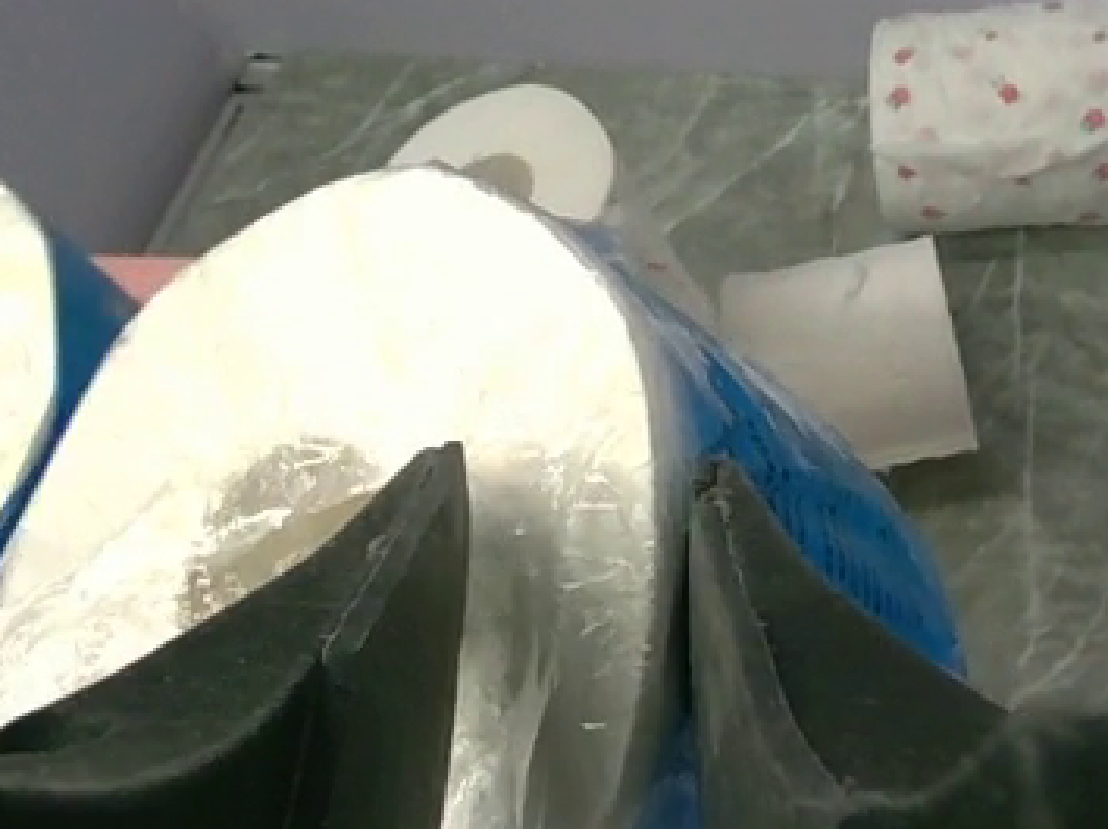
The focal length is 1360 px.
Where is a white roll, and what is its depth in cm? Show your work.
Pixel: (996, 82)
Endpoints: (988, 12), (1000, 227)
Apparent size = √((1000 - 988)² + (227 - 12)²) = 215 px
Real size ≈ 10.6 cm
Distance = focal length × real size / apparent size = 1360 × 10.6 / 215 = 67.1 cm
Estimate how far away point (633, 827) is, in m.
0.14
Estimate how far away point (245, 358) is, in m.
0.18
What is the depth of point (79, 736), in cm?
7.2
